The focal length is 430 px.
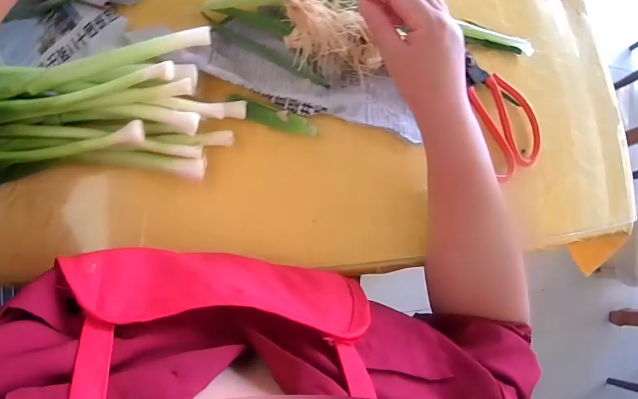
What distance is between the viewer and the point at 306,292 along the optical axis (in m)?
0.299

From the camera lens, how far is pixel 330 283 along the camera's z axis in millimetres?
335

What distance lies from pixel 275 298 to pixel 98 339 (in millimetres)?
111

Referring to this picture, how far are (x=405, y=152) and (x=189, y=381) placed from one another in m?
0.282

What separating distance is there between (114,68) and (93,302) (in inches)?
7.17

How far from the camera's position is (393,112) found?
0.390 meters

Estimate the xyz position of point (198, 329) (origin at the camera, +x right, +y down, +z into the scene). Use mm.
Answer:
(-69, 78, 242)

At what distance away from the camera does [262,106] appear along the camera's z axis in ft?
1.199

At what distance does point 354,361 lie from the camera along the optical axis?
25.7 centimetres

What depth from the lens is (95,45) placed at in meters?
0.342

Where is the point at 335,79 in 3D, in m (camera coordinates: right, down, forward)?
(0.018, -0.108, 0.386)

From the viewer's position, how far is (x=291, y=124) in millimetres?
368

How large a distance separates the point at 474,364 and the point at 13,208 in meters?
0.413

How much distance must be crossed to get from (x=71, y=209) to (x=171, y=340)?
0.188 metres

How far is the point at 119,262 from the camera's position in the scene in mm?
258

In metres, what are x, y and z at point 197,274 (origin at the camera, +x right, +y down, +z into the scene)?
(-0.074, 0.047, 0.258)

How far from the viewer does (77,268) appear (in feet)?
0.792
